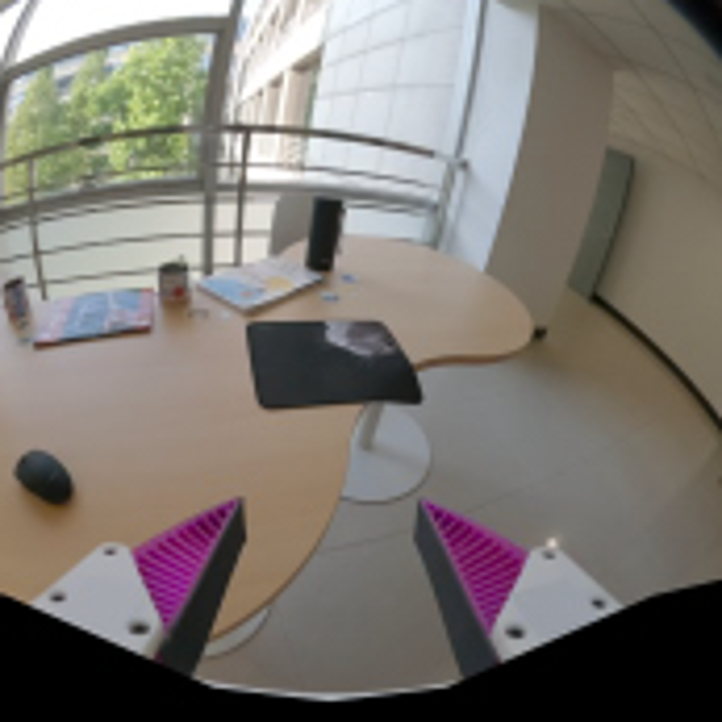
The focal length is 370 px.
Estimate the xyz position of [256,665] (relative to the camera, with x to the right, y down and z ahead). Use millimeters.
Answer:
(-271, 860, 719)

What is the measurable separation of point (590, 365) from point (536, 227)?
1.299m

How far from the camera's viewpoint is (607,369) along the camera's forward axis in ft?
8.572

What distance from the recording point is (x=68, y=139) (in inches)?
47.24

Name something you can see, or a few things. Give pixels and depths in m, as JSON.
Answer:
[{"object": "desk", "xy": [114, 406], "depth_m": 0.459}]

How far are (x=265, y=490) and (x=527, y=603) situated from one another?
393mm

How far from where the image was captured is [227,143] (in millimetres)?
1633

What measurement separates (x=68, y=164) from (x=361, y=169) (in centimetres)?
178.8

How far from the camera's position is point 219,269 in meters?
2.046

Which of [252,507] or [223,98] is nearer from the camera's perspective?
[252,507]

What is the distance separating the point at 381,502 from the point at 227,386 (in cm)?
93.9

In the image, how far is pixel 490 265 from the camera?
2105mm

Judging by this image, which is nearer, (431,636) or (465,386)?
(431,636)

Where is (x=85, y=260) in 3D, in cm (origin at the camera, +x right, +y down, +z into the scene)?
(-160.8, -61.4, 164.0)

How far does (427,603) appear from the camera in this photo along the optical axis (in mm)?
986

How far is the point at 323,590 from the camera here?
97.5cm

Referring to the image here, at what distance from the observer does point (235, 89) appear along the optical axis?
4.946 ft

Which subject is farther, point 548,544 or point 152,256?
point 152,256
